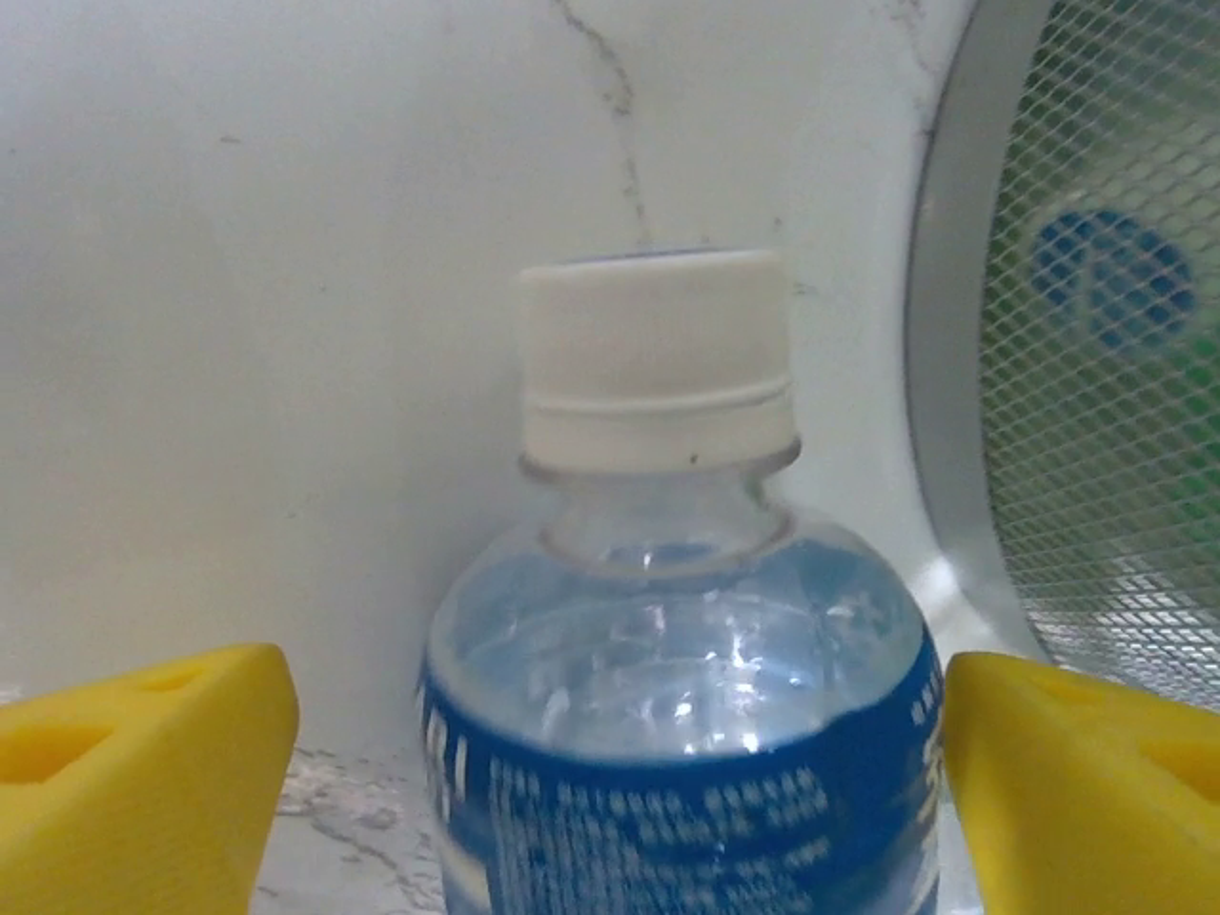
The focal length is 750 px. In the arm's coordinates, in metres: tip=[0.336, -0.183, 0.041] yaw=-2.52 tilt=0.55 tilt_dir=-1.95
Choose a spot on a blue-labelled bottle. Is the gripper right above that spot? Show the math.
Blue-labelled bottle: pixel (679, 681)
Spot straight below the gripper: (615, 686)
Error right in the picture: about -0.003 m
Error up in the picture: about 0.012 m
Picture right, in the arm's axes = (cos(yaw), sin(yaw)) = (cos(-2.52), sin(-2.52)) = (-0.813, -0.582)
Picture up, in the arm's axes = (-sin(yaw), cos(yaw)) = (0.582, -0.813)
Move = error right * picture right + error up * picture up = -0.003 * (-0.813, -0.582) + 0.012 * (0.582, -0.813) = (0.009, -0.008) m
Target = tip + move = (0.336, -0.183) + (0.009, -0.008) = (0.345, -0.191) m
Length of the move = sqrt(0.009^2 + (-0.008)^2) = 0.012 m
Lined up (within 0.02 m)? 0.012 < 0.02, so yes
